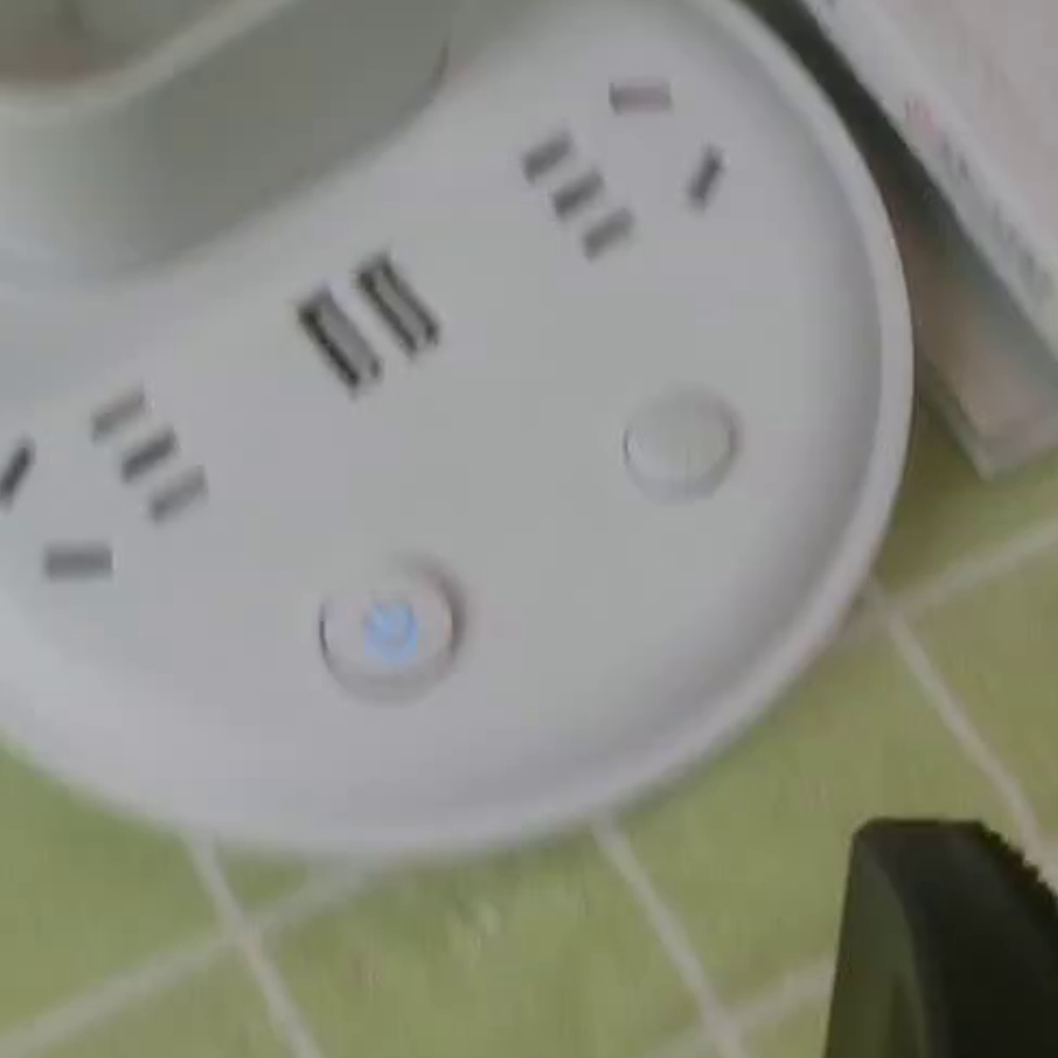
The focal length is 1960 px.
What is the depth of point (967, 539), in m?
0.263
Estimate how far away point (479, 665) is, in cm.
22.7
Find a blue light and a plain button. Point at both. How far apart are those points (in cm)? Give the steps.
Blue light: at (394, 631), depth ≈ 22.6 cm
Plain button: at (678, 442), depth ≈ 23.3 cm
Offset across the image ≈ 4.1 cm
Depth offset = 23.3 - 22.6 = 0.7 cm
Total distance = √(offset across the image² + depth offset²) = √(4.1² + 0.7²) = 4.2 cm
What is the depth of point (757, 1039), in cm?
24.7
